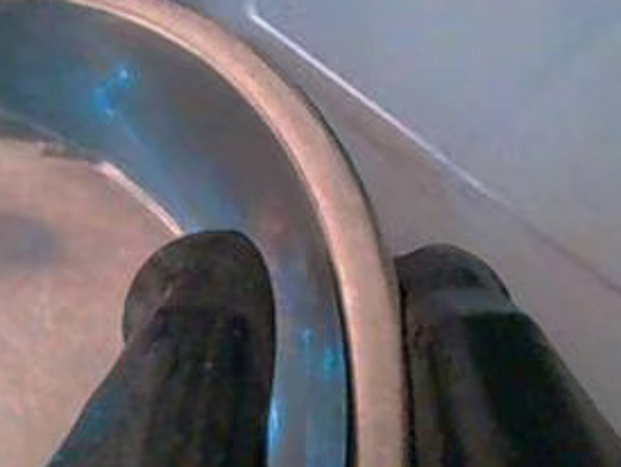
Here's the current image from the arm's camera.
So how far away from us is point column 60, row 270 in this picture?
approx. 14.4 centimetres
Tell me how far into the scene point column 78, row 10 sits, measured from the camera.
approx. 12.9 centimetres
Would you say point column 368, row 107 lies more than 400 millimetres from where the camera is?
nope
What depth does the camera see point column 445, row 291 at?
approx. 8.2 centimetres
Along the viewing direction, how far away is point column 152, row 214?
approx. 14.0 centimetres
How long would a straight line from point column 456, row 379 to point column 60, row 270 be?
approx. 8.9 centimetres
